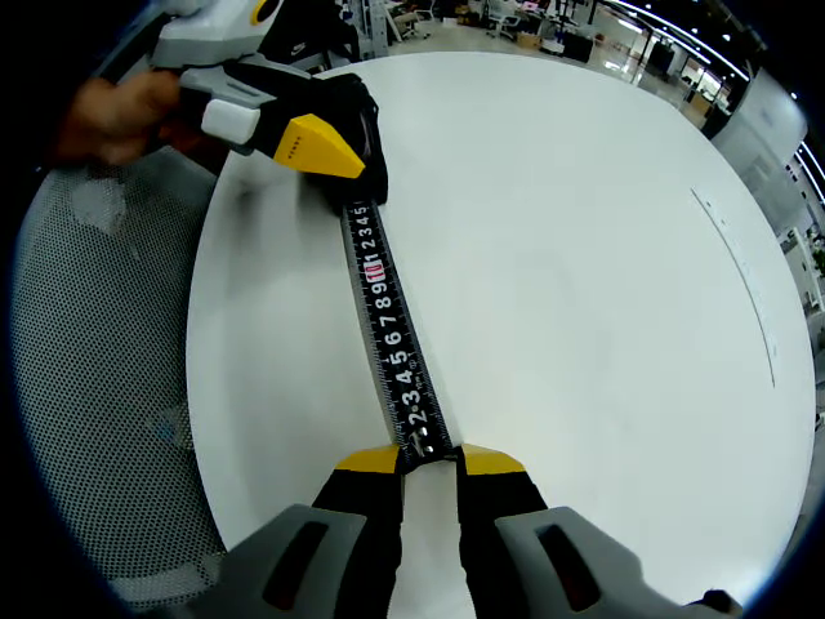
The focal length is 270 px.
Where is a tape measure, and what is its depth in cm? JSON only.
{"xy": [410, 406], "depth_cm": 12.1}
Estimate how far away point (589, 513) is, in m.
0.11
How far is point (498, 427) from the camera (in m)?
0.13
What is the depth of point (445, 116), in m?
0.23
